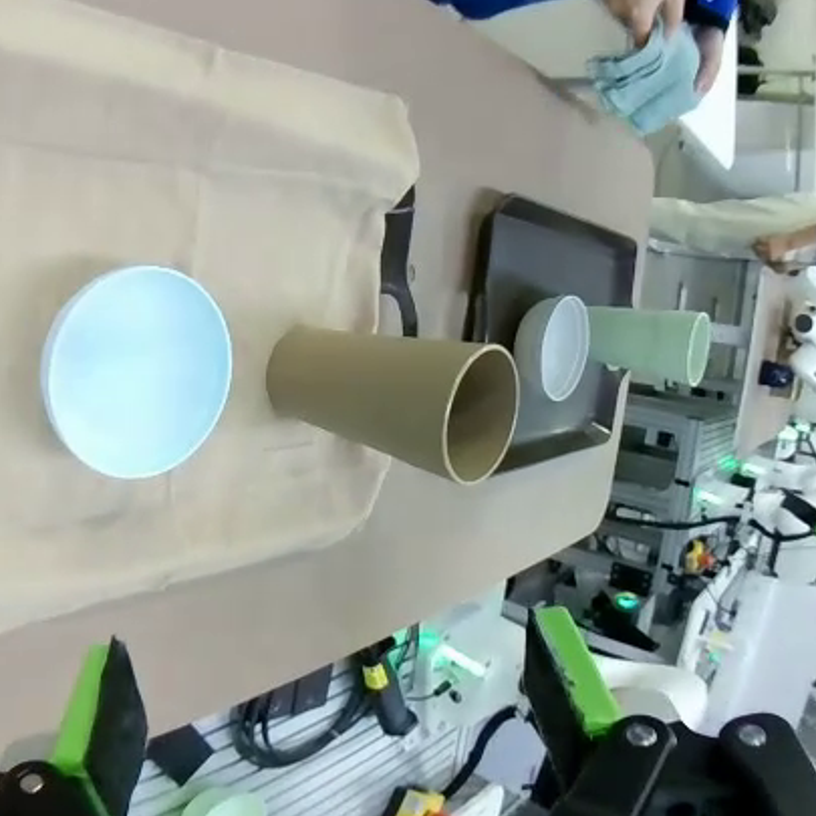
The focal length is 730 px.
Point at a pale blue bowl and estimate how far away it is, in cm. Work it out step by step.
Position in the image: (136, 363)
Opposite edges: (136, 266), (136, 478)
Span in pixels = 478 - 266 = 212 px
Real span ≈ 11.4 cm
Depth = focal length × real span / span in pixels = 730 × 11.4 / 212 = 39.3 cm
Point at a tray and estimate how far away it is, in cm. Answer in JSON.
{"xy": [538, 252], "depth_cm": 78.8}
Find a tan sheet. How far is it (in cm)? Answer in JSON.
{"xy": [81, 142], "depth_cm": 36.1}
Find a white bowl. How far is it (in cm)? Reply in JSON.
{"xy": [553, 343], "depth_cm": 78.5}
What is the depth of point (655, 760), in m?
0.089
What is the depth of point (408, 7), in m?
0.559
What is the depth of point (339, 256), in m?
0.543
